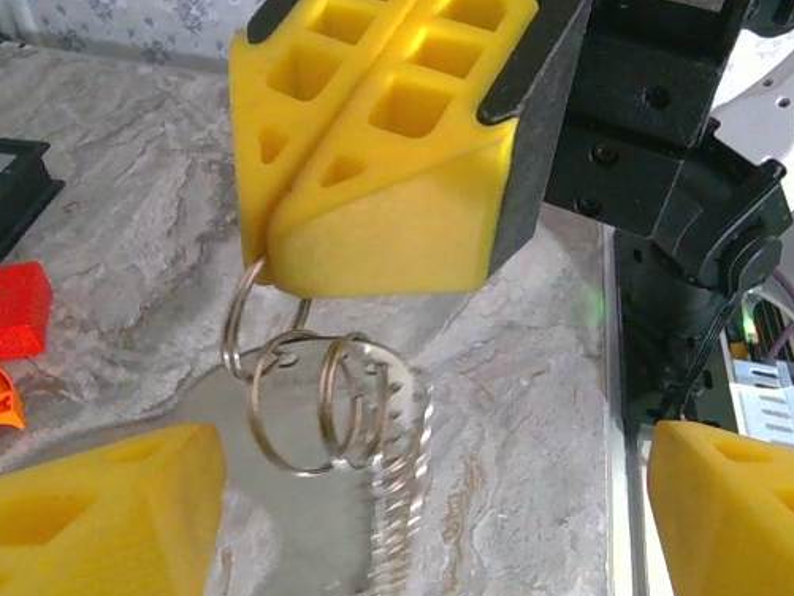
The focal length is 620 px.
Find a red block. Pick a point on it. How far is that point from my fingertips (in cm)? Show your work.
Where the fingertips would meet: at (434, 460), depth: about 9.3 cm
Red block: at (18, 297), depth: about 40.1 cm
Forward = object depth - fingertip depth = 40.1 - 9.3 = 30.8 cm
Right of the fingertips: about -26.7 cm
Down from the fingertips: about 1.1 cm
Total distance = sqrt(forward^2 + right^2 + down^2) = sqrt(30.8^2 + (-26.7)^2 + 1.1^2) = 40.8 cm
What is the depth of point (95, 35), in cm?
77.7
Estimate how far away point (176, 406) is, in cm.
38.2
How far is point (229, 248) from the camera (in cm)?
48.7
